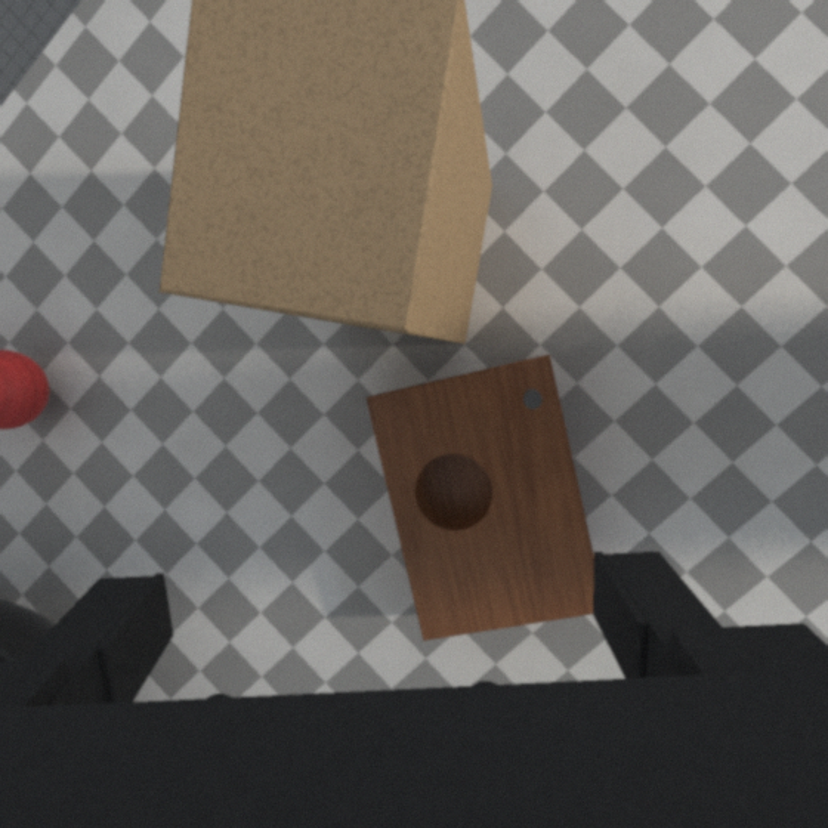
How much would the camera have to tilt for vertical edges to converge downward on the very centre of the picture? 11 degrees
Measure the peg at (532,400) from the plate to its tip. 0.6 inches
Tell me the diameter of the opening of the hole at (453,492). 1.2 inches
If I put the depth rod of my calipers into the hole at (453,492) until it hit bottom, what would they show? 0.6 inches
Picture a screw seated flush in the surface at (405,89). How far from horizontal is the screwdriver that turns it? 90 degrees
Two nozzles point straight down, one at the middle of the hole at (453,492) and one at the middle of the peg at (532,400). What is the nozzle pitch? 1.8 inches
